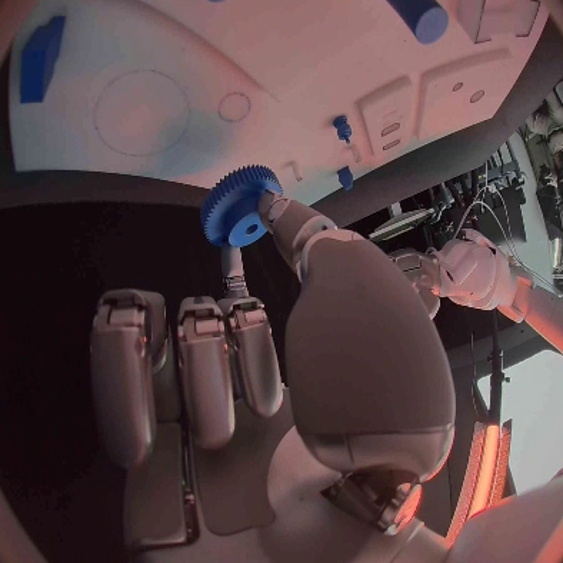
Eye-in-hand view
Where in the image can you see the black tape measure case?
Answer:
I don't see a black tape measure case.
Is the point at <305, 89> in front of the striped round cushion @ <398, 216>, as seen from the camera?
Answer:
This photo doesn't show any striped round cushion.
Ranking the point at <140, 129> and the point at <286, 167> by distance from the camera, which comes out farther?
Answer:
the point at <286, 167>
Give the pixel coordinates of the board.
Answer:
<306, 65>
